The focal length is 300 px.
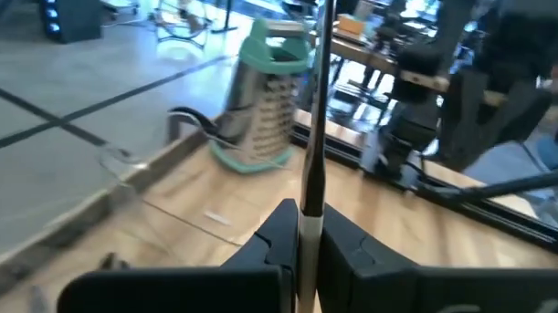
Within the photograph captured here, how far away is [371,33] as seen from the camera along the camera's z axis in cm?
195.5

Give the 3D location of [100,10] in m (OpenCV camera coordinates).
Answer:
(-1.793, -1.470, 2.953)

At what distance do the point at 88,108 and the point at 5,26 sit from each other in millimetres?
1687

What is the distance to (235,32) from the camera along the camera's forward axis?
4239 millimetres

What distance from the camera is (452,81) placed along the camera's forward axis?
27.7cm

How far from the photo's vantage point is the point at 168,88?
2.545 meters

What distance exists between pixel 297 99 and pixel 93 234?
0.366m

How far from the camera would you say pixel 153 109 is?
2.230 meters

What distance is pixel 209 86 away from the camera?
279.7 cm

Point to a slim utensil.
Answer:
(313,130)

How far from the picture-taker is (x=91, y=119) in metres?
1.935

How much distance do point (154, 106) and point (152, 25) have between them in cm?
202.5

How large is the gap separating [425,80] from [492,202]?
1.579ft

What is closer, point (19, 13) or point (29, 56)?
point (29, 56)

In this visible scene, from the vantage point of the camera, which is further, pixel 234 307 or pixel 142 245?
pixel 142 245

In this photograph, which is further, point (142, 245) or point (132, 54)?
point (132, 54)

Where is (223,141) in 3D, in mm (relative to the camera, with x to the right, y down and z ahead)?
(-101, -26, 536)

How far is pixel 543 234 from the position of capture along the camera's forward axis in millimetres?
584
